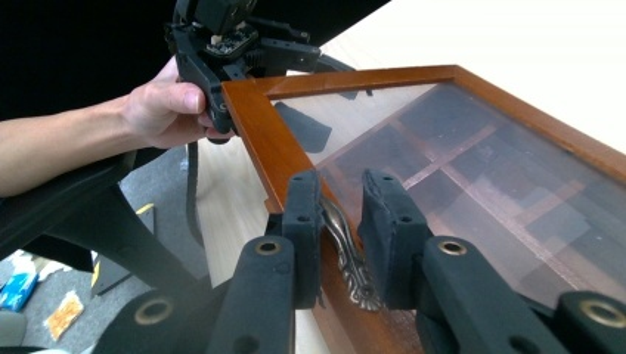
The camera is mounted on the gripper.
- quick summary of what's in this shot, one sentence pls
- A black gripper is closing around an ornate metal handle on a wooden-framed box with a clear lid, while a hand holds another black device at the far corner.
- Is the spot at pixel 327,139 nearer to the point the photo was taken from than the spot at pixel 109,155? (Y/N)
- Y
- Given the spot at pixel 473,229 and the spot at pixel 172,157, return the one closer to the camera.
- The spot at pixel 473,229 is nearer.
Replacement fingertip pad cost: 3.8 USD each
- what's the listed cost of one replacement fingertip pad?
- It's listed at 3.8 USD each.
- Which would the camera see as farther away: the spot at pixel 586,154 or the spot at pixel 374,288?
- The spot at pixel 586,154 sits farther back.
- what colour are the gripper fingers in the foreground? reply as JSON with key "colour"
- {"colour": "black"}
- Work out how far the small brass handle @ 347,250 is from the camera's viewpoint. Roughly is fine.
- Close to 98 millimeters.
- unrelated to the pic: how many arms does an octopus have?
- An octopus has eight arms.
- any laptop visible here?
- No, no laptop in view.
